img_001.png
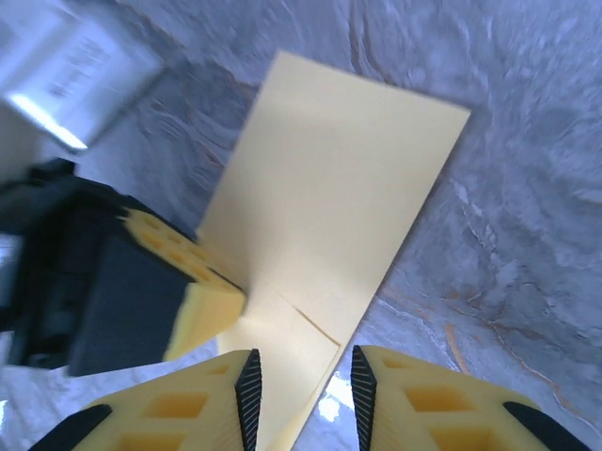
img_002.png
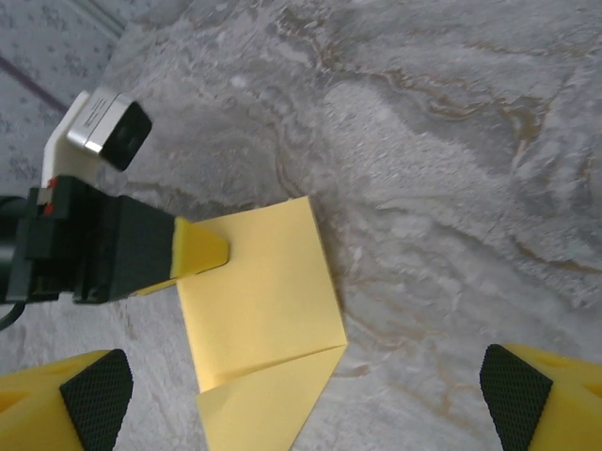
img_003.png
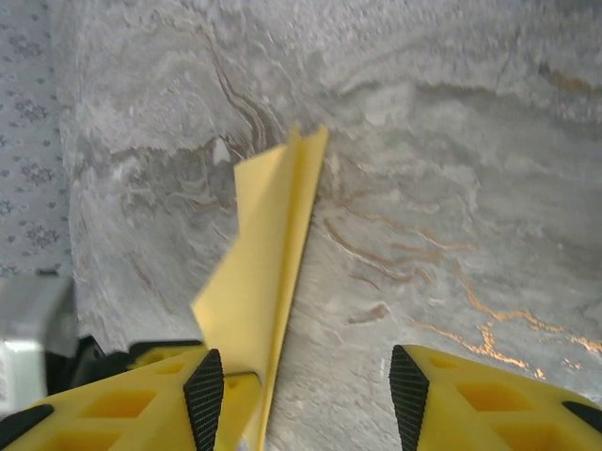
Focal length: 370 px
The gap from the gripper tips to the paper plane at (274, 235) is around 9.3cm.
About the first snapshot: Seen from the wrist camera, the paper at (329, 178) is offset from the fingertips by 1.1cm to the right.
